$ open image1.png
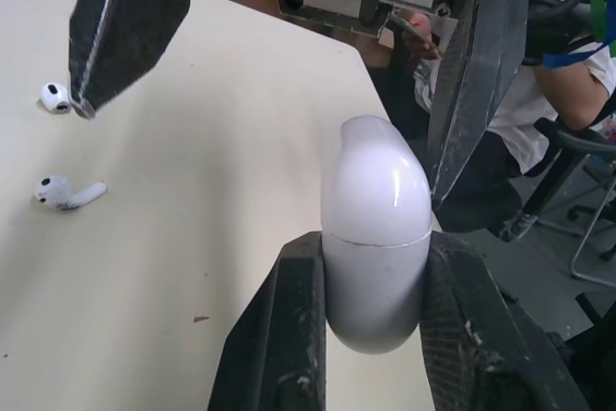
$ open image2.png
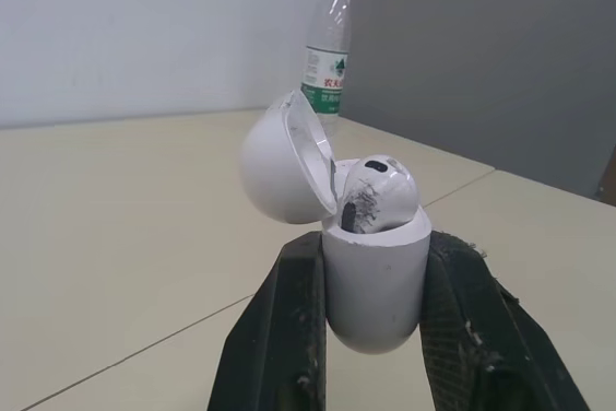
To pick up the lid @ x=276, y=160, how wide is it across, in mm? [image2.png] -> 18 millimeters
